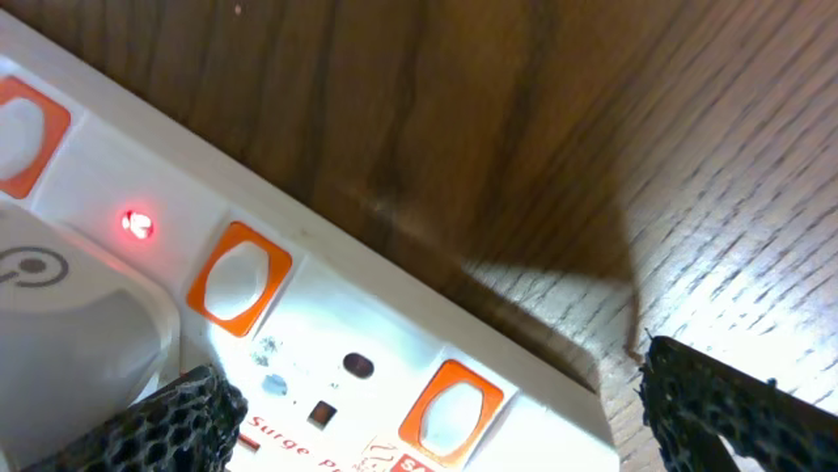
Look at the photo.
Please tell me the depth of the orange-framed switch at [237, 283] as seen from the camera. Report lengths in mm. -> ~87 mm
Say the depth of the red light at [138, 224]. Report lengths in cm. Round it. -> ~9 cm
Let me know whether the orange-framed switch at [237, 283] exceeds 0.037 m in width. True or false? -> false
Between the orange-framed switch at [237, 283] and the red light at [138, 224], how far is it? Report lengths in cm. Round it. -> ~2 cm
